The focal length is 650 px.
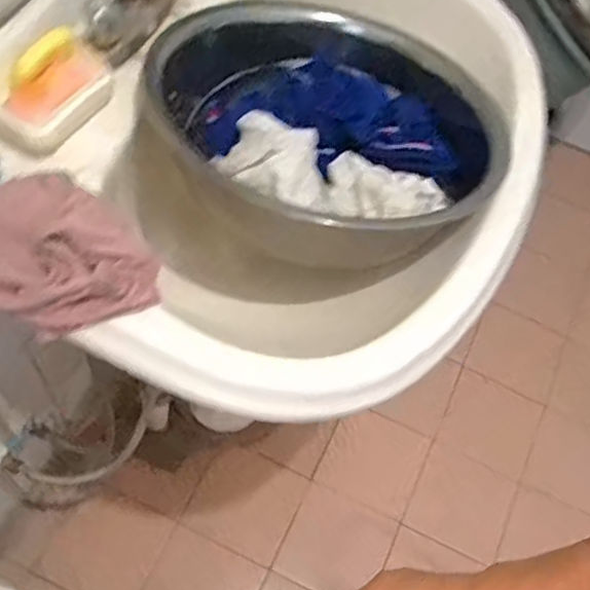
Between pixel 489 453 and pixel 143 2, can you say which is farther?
pixel 489 453

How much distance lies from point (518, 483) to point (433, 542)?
245mm

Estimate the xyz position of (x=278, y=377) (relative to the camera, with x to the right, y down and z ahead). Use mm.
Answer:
(-14, 74, 563)

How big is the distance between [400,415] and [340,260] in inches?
34.55

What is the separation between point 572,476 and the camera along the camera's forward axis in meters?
1.394

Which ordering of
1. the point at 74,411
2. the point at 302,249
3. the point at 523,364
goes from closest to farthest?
the point at 302,249 < the point at 74,411 < the point at 523,364

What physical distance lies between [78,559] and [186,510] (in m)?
0.230

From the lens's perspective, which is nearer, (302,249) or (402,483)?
(302,249)

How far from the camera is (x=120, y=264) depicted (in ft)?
1.836

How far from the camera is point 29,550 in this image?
1183 mm

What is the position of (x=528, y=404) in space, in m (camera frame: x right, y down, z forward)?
(0.534, 0.253, 1.461)

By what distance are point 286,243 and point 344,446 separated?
2.811ft

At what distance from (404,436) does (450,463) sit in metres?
0.116

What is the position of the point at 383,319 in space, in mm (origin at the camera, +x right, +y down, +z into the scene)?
(110, 33, 799)

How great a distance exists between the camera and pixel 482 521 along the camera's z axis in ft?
4.375

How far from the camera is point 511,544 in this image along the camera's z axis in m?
1.313

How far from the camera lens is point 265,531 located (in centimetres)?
128.8

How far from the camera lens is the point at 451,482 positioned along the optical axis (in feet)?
4.538

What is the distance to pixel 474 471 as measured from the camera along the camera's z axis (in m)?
1.399

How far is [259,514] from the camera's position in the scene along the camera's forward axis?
51.60 inches

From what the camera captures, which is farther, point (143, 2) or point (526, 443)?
point (526, 443)

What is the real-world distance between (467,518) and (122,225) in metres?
0.996

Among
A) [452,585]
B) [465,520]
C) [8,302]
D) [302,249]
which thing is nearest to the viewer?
[452,585]
